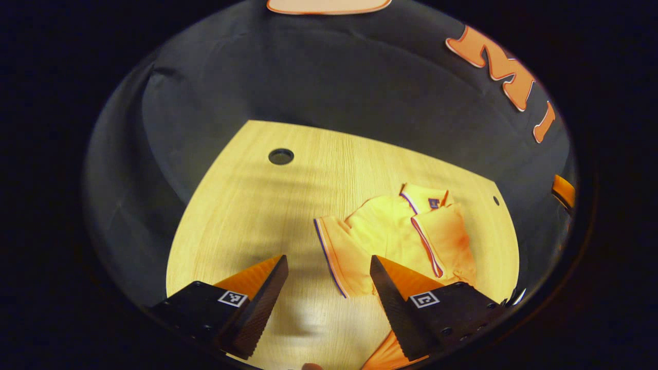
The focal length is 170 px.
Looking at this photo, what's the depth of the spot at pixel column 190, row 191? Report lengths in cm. roughly 46.3 cm
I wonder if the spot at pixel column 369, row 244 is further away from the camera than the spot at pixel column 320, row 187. no
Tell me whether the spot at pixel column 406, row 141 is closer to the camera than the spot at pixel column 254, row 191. no
